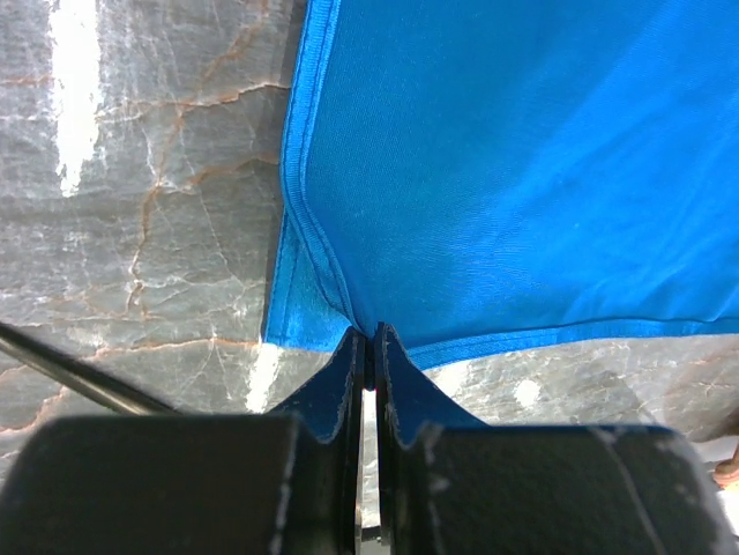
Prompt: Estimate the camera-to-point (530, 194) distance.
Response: Approx. 6.7 inches.

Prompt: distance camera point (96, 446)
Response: Approx. 1.3 inches.

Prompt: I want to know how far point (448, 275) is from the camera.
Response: Approx. 7.2 inches.

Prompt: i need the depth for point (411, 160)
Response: Approx. 5.7 inches.

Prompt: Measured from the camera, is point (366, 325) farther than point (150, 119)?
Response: Yep.

